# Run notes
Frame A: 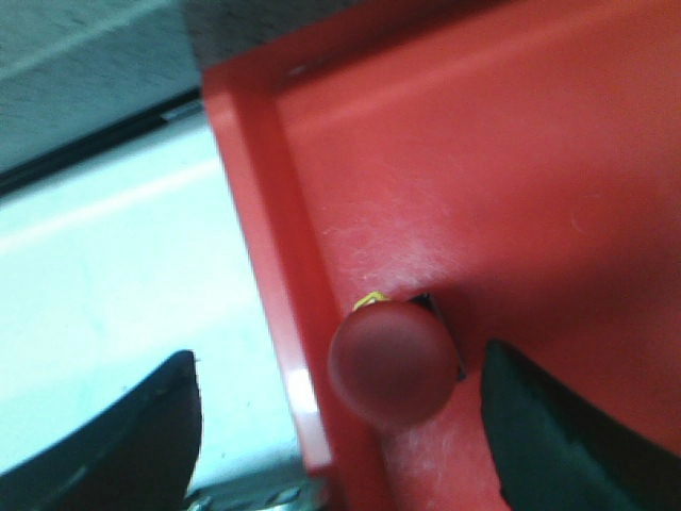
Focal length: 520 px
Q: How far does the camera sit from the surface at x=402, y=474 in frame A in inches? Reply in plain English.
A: Looks like 8.6 inches.
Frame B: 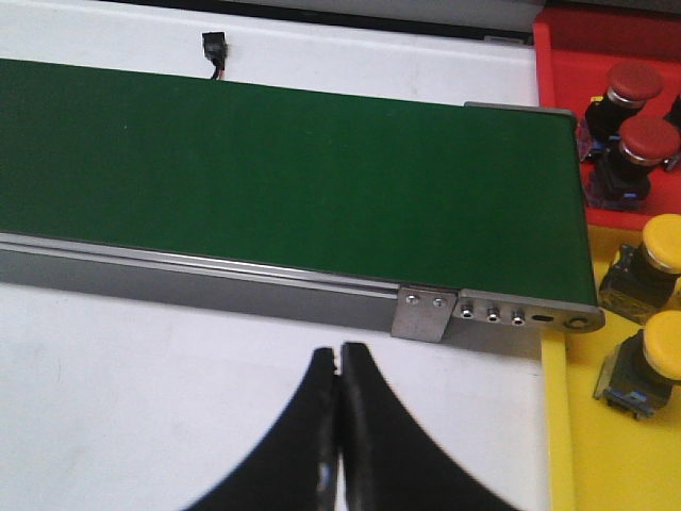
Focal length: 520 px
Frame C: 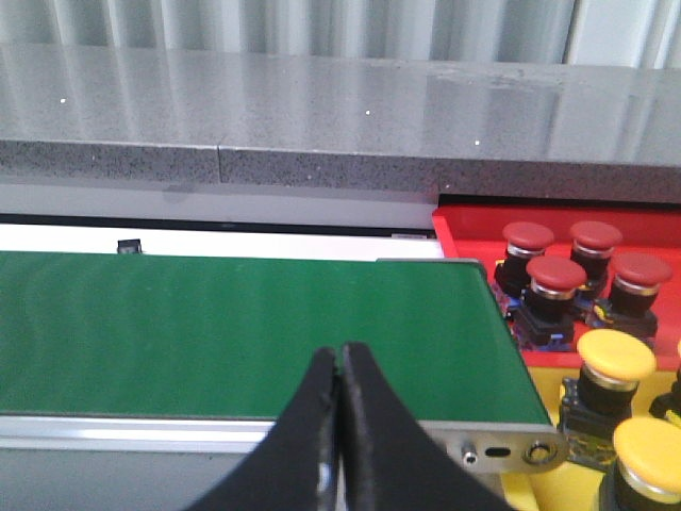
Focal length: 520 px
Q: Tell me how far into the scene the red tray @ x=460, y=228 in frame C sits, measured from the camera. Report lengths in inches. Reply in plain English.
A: 21.5 inches, roughly.
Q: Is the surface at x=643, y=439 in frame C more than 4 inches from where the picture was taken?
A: yes
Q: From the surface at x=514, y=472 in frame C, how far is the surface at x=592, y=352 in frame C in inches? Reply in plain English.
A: That's roughly 3.1 inches.
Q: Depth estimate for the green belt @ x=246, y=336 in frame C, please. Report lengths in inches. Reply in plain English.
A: Maybe 11.7 inches.
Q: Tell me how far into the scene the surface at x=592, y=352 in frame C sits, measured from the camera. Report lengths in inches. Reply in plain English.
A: The depth is 11.1 inches.
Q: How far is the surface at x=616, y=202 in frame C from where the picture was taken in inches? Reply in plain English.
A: Looks like 20.8 inches.
